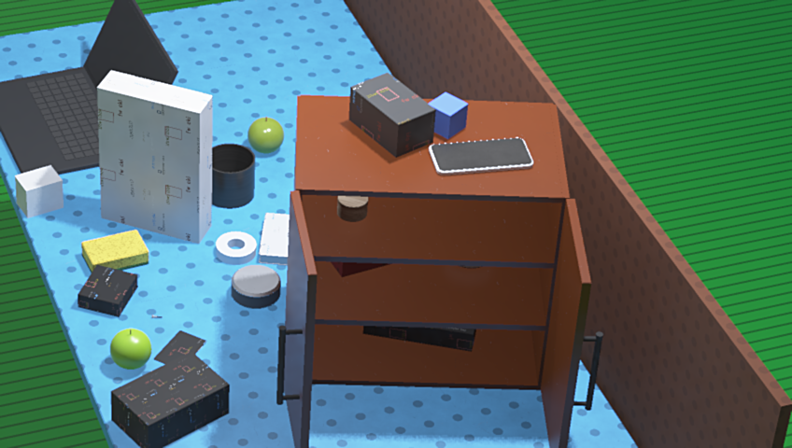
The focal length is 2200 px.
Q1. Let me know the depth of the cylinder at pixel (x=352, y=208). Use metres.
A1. 3.50 meters

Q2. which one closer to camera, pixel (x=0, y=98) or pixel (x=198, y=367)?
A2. pixel (x=198, y=367)

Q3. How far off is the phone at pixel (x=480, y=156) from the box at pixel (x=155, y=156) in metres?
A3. 0.65 meters

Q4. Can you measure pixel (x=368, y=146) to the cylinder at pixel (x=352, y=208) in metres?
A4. 0.11 meters

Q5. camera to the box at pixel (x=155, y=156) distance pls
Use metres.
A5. 3.80 meters

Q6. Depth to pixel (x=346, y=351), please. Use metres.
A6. 3.66 meters

